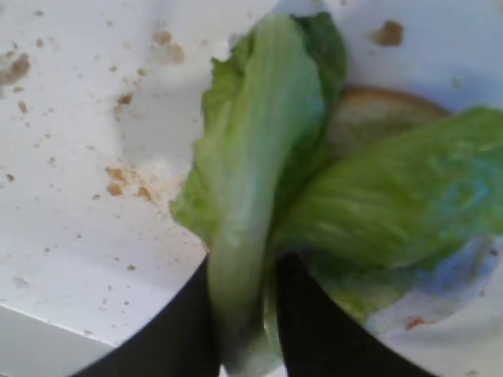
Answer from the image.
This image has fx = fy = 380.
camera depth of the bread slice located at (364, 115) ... 10.3cm.
